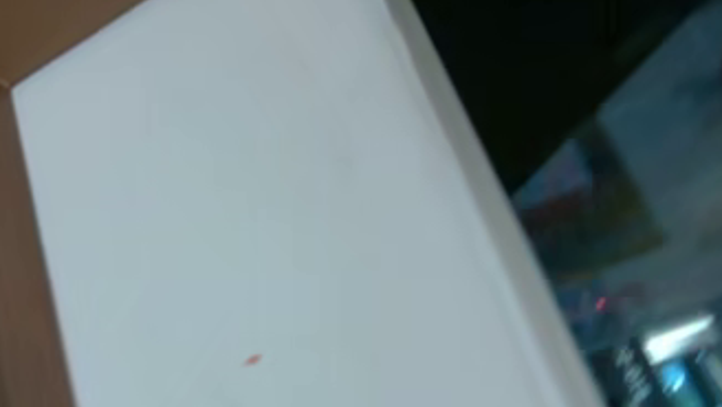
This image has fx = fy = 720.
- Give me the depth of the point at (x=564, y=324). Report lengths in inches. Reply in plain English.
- It's 19.4 inches away.
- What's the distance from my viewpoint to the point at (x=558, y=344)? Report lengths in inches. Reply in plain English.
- Around 18.7 inches.
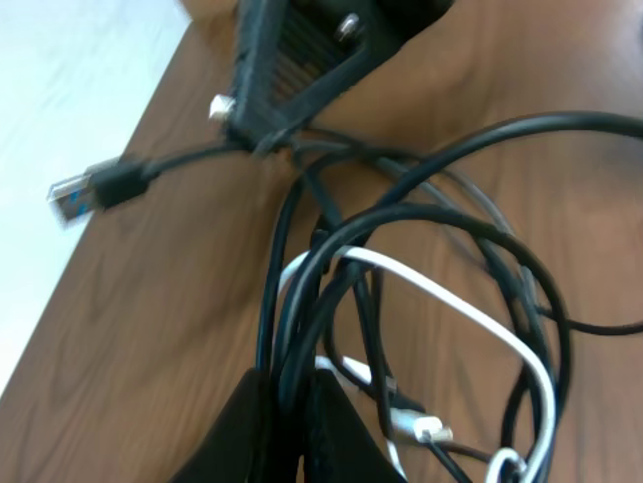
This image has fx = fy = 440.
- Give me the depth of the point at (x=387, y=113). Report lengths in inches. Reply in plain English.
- It's 21.6 inches away.
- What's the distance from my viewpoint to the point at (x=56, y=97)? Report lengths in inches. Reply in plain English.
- Around 24.1 inches.
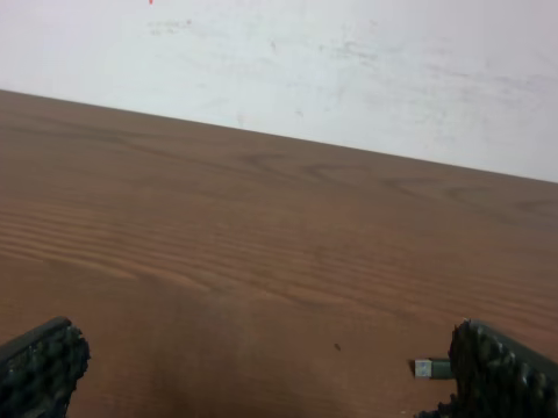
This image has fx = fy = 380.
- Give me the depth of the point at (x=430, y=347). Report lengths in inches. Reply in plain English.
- It's 11.9 inches away.
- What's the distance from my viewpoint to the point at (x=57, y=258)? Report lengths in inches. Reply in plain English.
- Around 12.2 inches.
